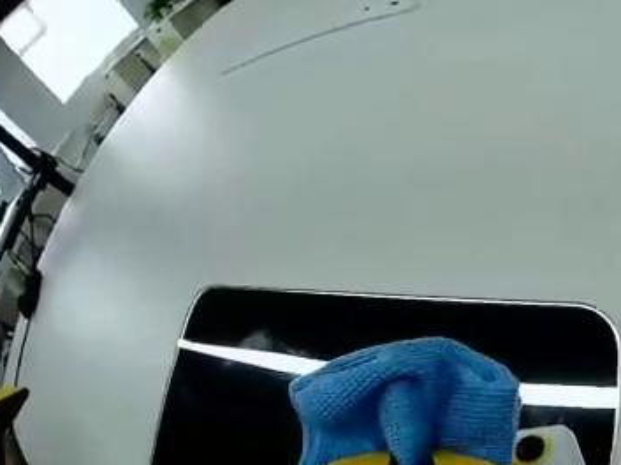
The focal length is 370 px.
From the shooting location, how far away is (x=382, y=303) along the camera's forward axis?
15.7cm

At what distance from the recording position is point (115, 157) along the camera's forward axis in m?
0.59

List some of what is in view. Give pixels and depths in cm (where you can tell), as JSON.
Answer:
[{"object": "mirror", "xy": [231, 388]}, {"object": "blue cloth", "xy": [403, 397], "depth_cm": 9.7}]

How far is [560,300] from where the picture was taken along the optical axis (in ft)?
0.39

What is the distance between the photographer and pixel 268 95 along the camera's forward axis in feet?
1.16

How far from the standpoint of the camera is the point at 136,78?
14.034 ft

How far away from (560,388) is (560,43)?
0.24 m

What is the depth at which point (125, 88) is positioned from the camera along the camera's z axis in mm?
4250

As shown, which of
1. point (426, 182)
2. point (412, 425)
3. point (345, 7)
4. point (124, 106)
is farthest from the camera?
point (124, 106)

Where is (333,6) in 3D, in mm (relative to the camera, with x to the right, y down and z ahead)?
(14, -319, 449)

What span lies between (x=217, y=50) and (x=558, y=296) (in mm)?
675

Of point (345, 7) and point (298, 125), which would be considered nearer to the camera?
point (298, 125)

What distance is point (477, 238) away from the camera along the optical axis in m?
0.15

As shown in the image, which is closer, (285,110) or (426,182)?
(426,182)

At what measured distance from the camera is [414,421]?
93 millimetres

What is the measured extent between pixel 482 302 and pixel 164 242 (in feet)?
0.86

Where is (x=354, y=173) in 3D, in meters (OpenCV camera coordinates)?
(0.026, -0.036, 0.222)

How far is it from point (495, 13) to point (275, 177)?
0.24 meters
